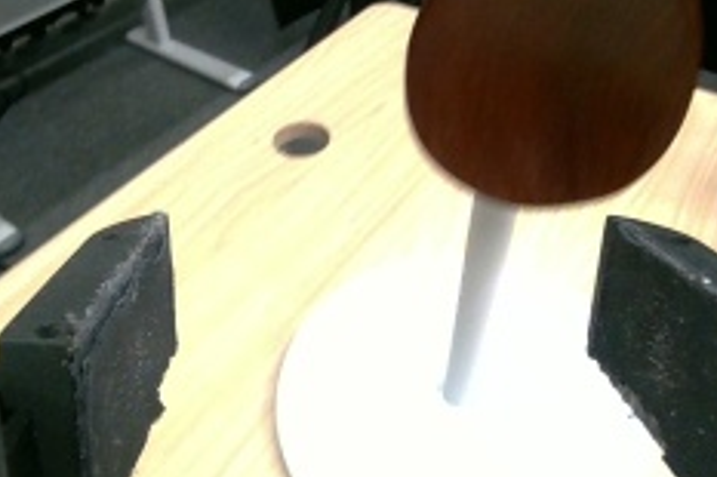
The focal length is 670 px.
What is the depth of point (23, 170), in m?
1.714
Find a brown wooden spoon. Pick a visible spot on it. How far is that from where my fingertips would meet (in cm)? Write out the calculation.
Where the fingertips would meet: at (383, 263), depth ≈ 11.4 cm
Brown wooden spoon: at (555, 47), depth ≈ 18.5 cm
Forward = object depth − fingertip depth = 18.5 − 11.4 = 7.1 cm
Right of the fingertips ≈ 5.4 cm
Down from the fingertips ≈ -5.5 cm
Distance = √(forward² + right² + down²) = √(7.1² + 5.4² + (-5.5)²) = 10.5 cm
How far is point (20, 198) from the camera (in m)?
1.634
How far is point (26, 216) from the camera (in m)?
1.584
